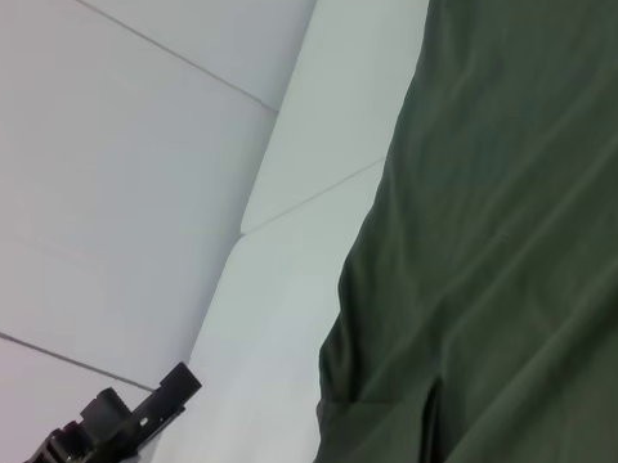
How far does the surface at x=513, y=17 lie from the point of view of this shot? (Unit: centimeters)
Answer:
Roughly 55.9 centimeters.
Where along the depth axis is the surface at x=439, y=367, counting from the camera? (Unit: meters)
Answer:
Roughly 0.451 meters.
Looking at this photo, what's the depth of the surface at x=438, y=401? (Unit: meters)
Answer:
Roughly 0.435 meters.
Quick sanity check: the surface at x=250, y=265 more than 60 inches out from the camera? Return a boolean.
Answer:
False
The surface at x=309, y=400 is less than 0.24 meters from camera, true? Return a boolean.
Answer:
False
